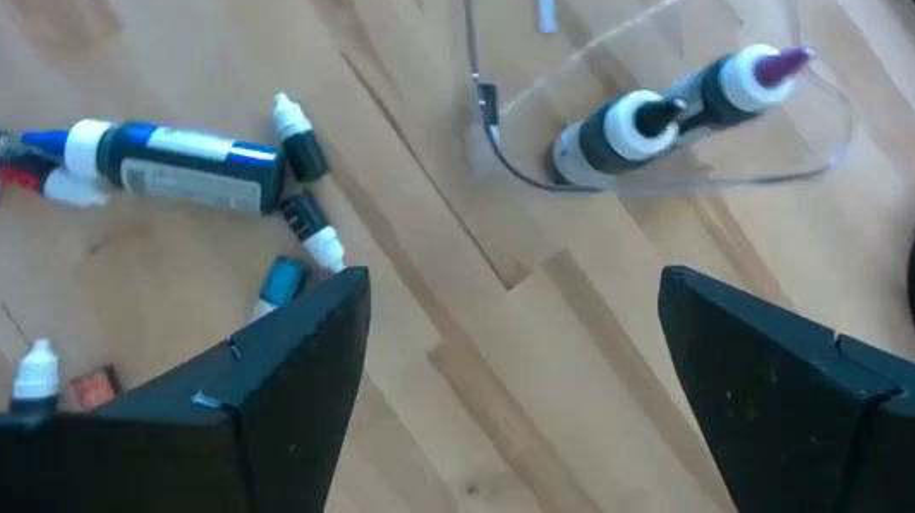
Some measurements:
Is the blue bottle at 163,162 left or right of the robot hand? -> That's left.
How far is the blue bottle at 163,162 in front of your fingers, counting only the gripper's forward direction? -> That'd be 15.5cm.
